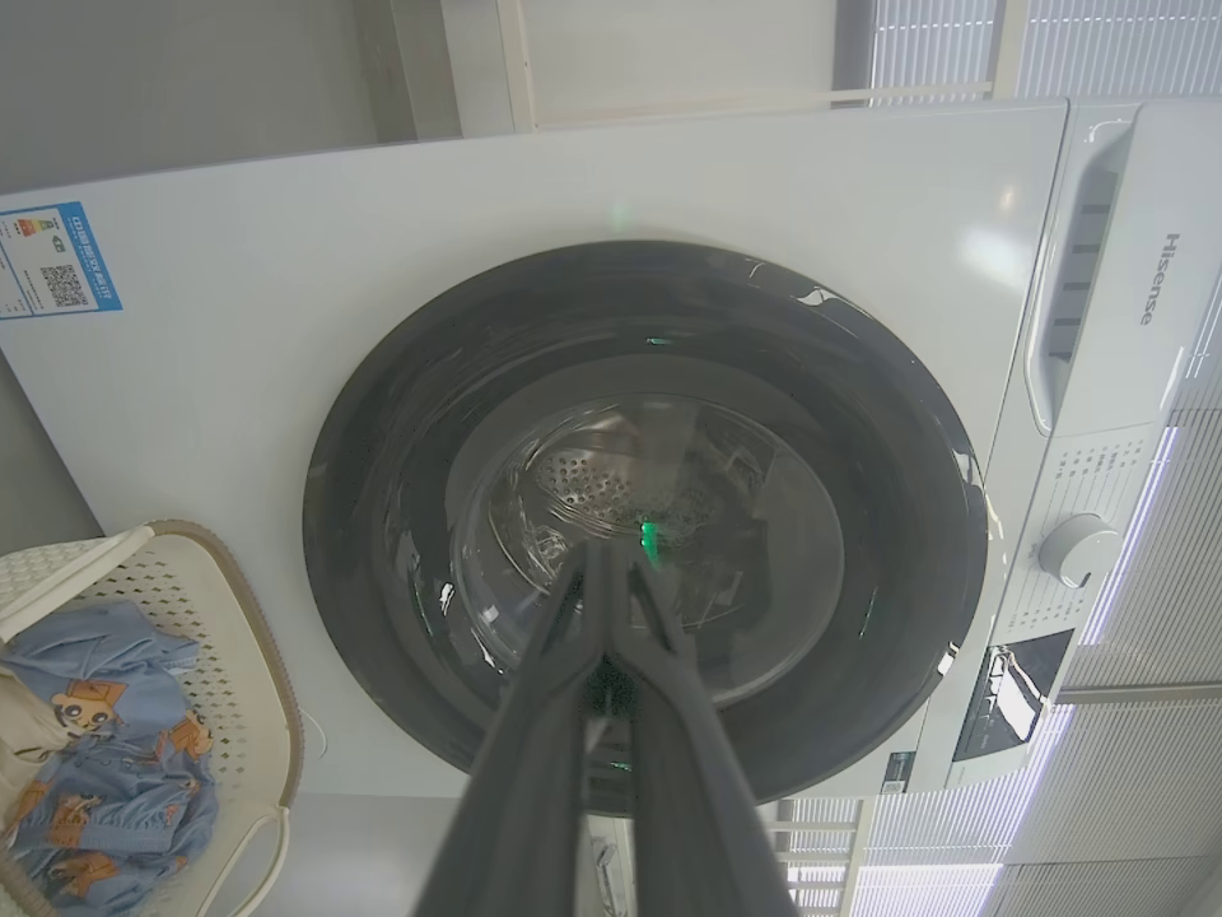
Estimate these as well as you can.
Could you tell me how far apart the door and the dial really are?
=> 32.1 cm.
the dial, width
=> 5.0 cm.
